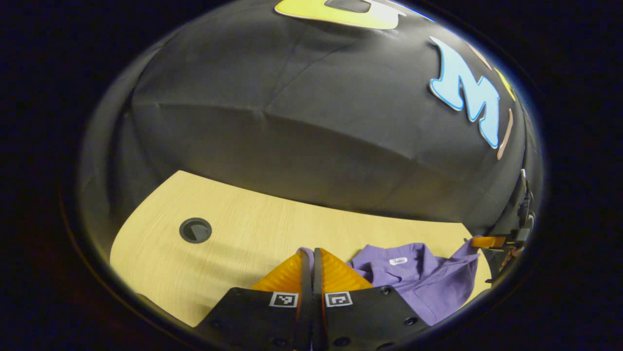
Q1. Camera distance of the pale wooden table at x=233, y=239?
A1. approximately 9.3in

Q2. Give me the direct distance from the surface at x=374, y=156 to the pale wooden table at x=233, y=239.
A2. approximately 14.1in

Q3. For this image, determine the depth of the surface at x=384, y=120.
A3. approximately 11.6in

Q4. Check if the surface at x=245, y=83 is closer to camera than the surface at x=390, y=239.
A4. yep

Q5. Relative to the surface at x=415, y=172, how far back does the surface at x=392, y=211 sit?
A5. approximately 4.3in

